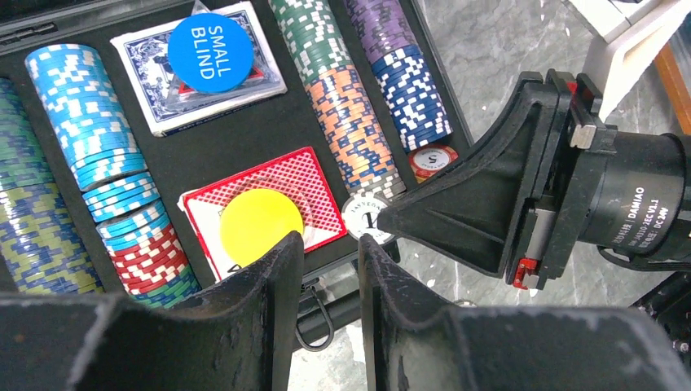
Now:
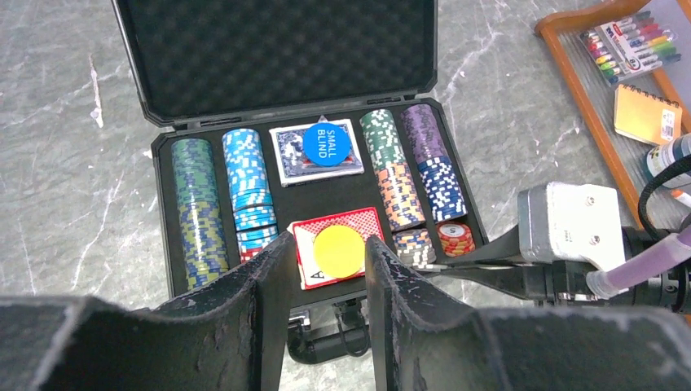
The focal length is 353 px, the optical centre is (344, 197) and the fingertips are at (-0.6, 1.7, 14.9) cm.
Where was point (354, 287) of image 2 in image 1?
[311, 266]
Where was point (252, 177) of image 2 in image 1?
[93, 133]
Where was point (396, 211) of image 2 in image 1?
[345, 147]
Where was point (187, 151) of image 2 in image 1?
out of view
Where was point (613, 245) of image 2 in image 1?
out of view
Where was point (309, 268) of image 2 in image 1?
[219, 260]
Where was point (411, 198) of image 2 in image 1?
[366, 123]
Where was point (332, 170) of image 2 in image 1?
[234, 96]
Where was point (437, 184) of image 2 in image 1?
[403, 93]
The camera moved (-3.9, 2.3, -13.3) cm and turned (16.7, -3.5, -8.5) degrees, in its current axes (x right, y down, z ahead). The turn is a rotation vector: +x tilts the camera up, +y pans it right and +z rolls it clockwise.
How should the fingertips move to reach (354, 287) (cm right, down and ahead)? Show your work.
In image 1: (311, 266)
Lens distortion: small
With the camera's turn undone = (311, 266) rotated by (-16.7, 3.5, 8.5) degrees = (311, 377)
Parallax in y = 377 - 287 = 90 px
Pixels from centre = 377 - 197 = 180 px
Depth = (focal length * move down - pixels from centre * move ahead) / parallax = (353 * 2.3 - 180 * (-13.3)) / 90 = (811.9 - (-2394)) / 90 = 3205.9 / 90 = 35.6 cm
Right of the camera = (x - centre x) * depth / focal length = (354 - 344) * 35.6 / 353 = 1.0 cm
Down from the camera = (y - centre y) * depth / focal length = (287 - 197) * 35.6 / 353 = 9.1 cm
From the fingertips = (right, down, depth) - fingertips = (1.0, 9.1, 35.6) - (-0.6, 1.7, 14.9) = (1.6, 7.4, 20.7) cm
Would the fingertips close on that exact spot? no
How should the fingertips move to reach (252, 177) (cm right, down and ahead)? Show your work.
In image 1: (93, 133)
Lens distortion: small
With the camera's turn undone = (93, 133) rotated by (-16.7, 3.5, 8.5) degrees = (133, 204)
Parallax in x = 133 - 252 = -119 px
Pixels from centre = 133 - 344 = -211 px
Depth = (focal length * move right - pixels from centre * move ahead) / parallax = (353 * (-3.9) - (-211) * (-13.3)) / (-119) = (-1376.7 - 2806.3) / (-119) = -4183 / (-119) = 35.2 cm
Right of the camera = (x - centre x) * depth / focal length = (252 - 344) * 35.2 / 353 = -9.2 cm
Down from the camera = (y - centre y) * depth / focal length = (177 - 197) * 35.2 / 353 = -2.0 cm
From the fingertips = (right, down, depth) - fingertips = (-9.2, -2.0, 35.2) - (-0.6, 1.7, 14.9) = (-8.6, -3.7, 20.3) cm
Would the fingertips close on that exact spot? no
